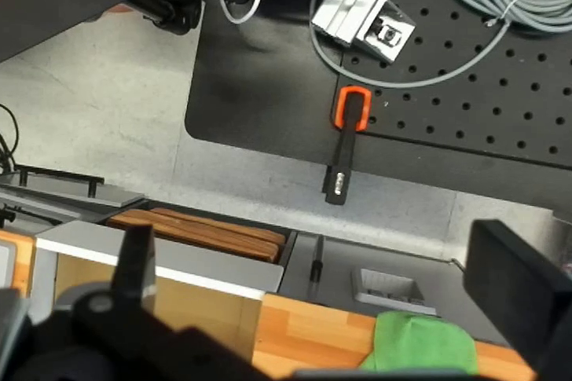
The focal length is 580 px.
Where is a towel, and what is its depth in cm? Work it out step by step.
Pixel: (416, 349)
Edges: (372, 341), (475, 342)
Span in the image = sqrt((475 - 372)**2 + (342 - 341)**2) = 103 px
Real span ~ 11.9 cm
Distance = focal length * real span / span in the image = 580 * 11.9 / 103 = 67.0 cm
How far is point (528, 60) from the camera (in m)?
0.504
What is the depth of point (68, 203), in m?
1.148
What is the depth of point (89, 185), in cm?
125.3
